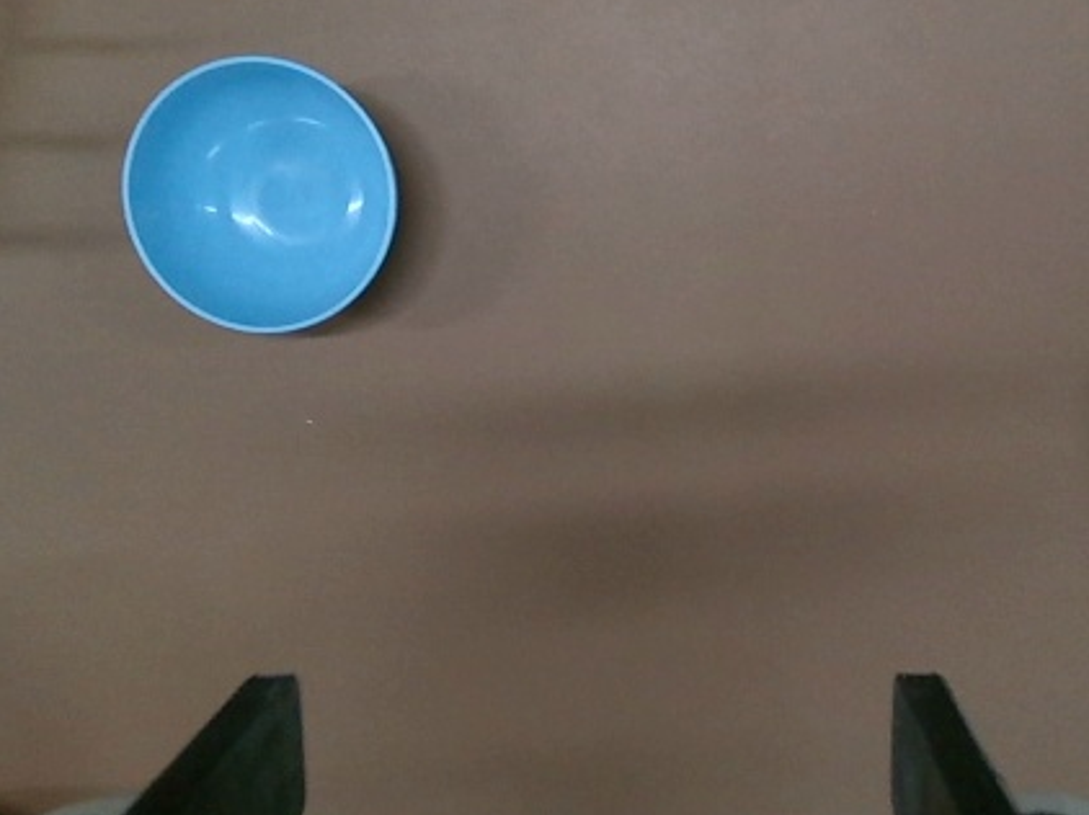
Is the blue bowl at (256, 171) too wide for the fingers, given they open to 20 cm?
=> no
If we moved the blue bowl at (256, 171) instead of the camera, which way sideways would it need to go to be horizontally centred in the photo?
=> right
